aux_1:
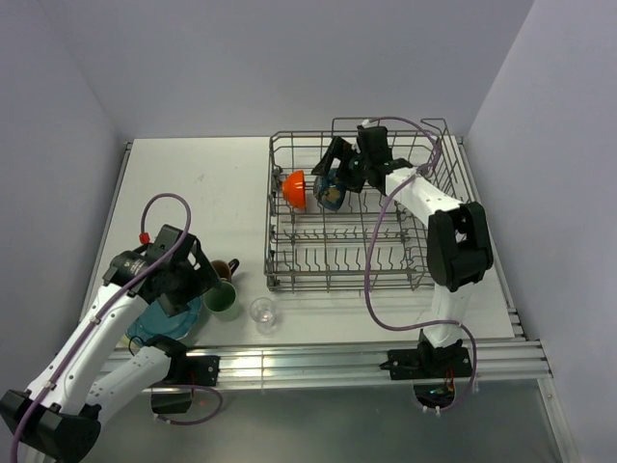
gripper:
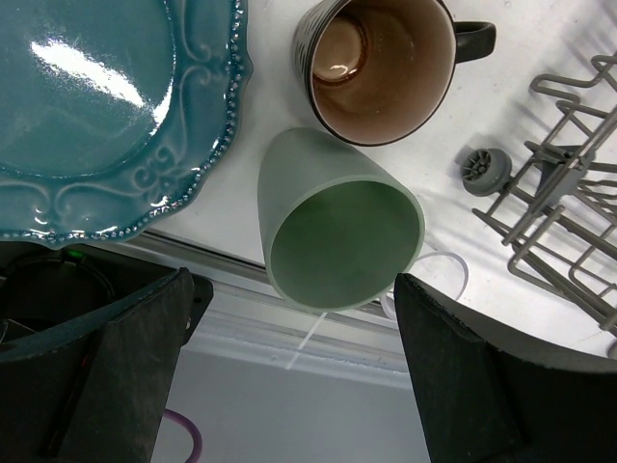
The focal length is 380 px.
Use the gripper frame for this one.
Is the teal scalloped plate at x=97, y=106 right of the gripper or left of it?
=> left
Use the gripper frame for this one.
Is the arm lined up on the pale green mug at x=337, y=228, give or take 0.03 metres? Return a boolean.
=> false
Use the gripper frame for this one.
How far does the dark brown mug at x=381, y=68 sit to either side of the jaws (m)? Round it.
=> right: 0.05 metres
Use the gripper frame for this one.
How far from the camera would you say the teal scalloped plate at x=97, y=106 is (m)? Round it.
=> around 0.20 metres
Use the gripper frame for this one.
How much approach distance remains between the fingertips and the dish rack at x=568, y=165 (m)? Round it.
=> around 0.09 metres
